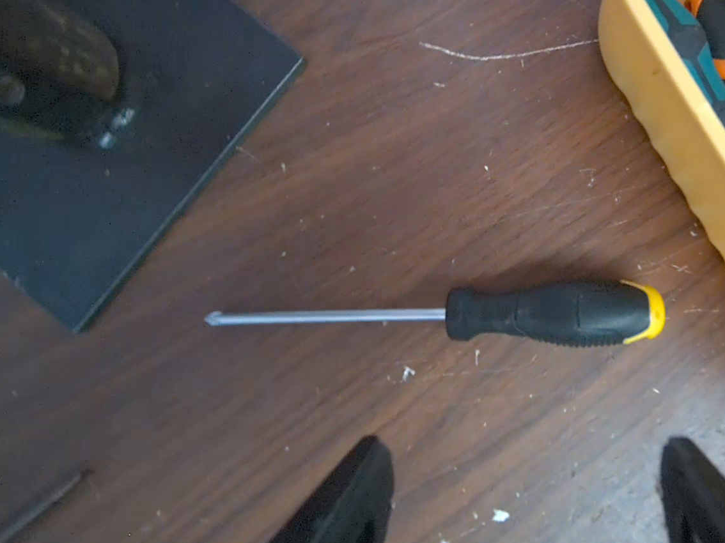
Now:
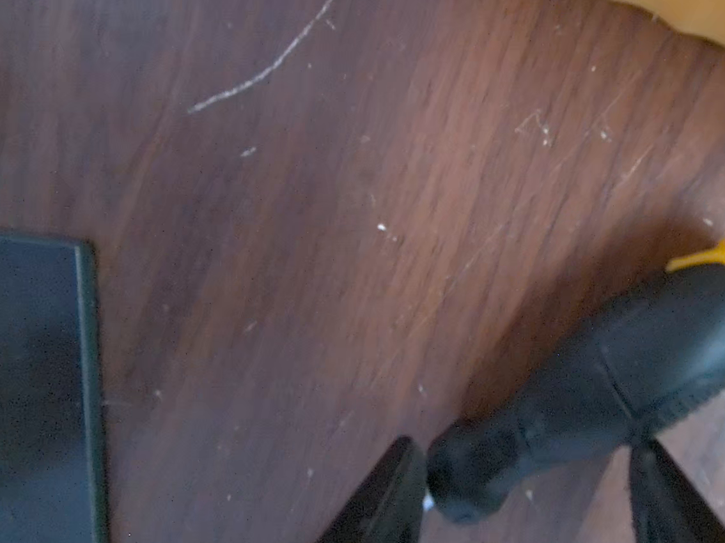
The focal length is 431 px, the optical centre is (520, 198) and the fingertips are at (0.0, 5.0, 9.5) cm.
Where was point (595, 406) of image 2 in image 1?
[562, 316]
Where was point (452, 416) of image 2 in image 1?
[460, 285]
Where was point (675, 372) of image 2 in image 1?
[604, 322]
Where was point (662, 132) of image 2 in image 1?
[640, 215]
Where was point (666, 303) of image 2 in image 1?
[616, 293]
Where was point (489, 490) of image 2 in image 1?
[479, 326]
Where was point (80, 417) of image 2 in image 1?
[222, 145]
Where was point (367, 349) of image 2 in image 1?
[436, 222]
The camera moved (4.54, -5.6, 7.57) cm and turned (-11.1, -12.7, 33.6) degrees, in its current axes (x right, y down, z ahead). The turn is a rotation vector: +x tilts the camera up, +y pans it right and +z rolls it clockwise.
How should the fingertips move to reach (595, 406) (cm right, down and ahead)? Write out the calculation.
Same point in image 1: (562, 316)
Lens distortion: small
Corrected for the turn = (562, 316) rotated by (11.1, 12.7, -33.6) degrees = (692, 167)
Parallax in y = 167 - 406 = -239 px
Pixels from centre = 167 - 198 = -31 px
Depth = (focal length × move down - pixels from centre × move ahead) / parallax = (431 × (-5.6) - (-31) × 7.57) / (-239) = (-2413.6 - (-234.67)) / (-239) = -2178.93 / (-239) = 9.1 cm
Right of the camera ≈ 1.6 cm
Down from the camera ≈ 4.1 cm
From the fingertips = (right, down, depth) - fingertips = (1.6, 4.1, 9.1) - (0.0, 5.0, 9.5) = (1.6, -0.9, -0.4) cm
Between the fingers? maybe
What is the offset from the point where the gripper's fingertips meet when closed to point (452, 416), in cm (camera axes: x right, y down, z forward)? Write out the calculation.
Same point in image 1: (460, 285)
Lens distortion: small
Corrected for the turn = (460, 285) rotated by (11.1, 12.7, -33.6) degrees = (585, 196)
Parallax in y = 196 - 416 = -220 px
Pixels from centre = 196 - 198 = -2 px
Depth = (focal length × move down - pixels from centre × move ahead) / parallax = (431 × (-5.6) - (-2) × 7.57) / (-220) = (-2413.6 - (-15.14)) / (-220) = -2398.46 / (-220) = 10.9 cm
Right of the camera ≈ -1.7 cm
Down from the camera ≈ 5.1 cm
From the fingertips = (right, down, depth) - fingertips = (-1.7, 5.1, 10.9) - (0.0, 5.0, 9.5) = (-1.7, 0.1, 1.4) cm
Between the fingers? maybe
